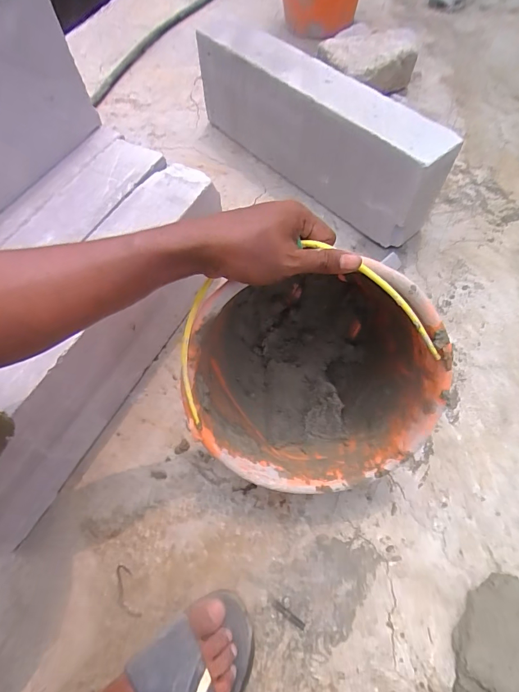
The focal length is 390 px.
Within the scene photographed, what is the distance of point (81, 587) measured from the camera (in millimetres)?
529

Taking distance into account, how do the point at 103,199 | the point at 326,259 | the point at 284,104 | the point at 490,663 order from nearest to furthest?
the point at 326,259, the point at 490,663, the point at 103,199, the point at 284,104

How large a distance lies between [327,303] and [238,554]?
38.0 centimetres

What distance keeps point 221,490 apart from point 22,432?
27.8 cm

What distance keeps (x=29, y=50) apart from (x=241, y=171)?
1.527 ft

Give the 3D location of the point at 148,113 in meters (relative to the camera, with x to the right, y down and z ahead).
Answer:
(-0.302, -0.633, 1.056)

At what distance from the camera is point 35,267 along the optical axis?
303 millimetres

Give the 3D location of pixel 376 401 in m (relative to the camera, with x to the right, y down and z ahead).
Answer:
(0.162, 0.077, 0.537)

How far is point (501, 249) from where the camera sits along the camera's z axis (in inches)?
30.28

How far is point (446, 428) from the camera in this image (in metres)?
0.608

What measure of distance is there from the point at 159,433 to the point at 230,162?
64.5 centimetres

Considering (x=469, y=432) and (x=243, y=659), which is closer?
(x=243, y=659)

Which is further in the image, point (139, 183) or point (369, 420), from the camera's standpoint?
point (139, 183)

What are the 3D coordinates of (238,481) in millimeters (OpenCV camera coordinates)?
(-32, 203, 585)

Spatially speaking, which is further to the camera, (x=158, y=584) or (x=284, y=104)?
(x=284, y=104)

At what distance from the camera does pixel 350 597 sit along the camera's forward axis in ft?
1.690

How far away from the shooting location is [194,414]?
43.4 centimetres

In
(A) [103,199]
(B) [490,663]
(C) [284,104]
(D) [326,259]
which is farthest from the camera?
(C) [284,104]

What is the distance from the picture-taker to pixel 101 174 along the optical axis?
622 millimetres

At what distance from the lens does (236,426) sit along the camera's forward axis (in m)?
0.509

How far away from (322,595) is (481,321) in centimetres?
52.3

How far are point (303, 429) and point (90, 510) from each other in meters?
0.338

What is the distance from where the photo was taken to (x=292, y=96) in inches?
28.14
